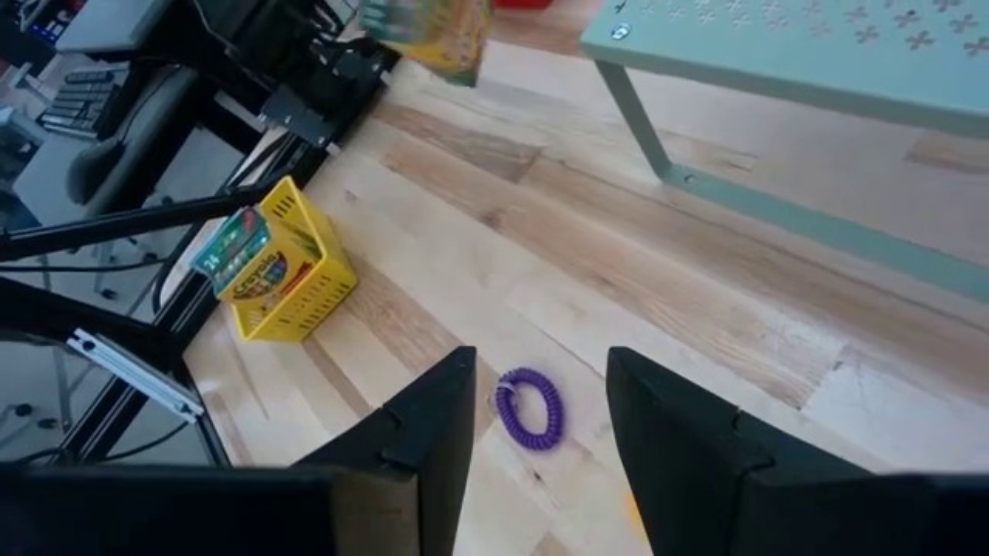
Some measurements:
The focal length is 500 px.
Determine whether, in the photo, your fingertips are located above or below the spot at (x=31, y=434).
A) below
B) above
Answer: B) above
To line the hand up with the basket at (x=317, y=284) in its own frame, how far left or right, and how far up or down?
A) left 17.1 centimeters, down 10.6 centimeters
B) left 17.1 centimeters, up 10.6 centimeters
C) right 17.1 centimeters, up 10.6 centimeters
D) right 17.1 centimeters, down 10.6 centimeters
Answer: A) left 17.1 centimeters, down 10.6 centimeters
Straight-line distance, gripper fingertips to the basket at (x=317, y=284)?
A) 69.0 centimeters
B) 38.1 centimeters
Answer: B) 38.1 centimeters
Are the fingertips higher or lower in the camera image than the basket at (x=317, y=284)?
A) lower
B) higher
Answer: A) lower
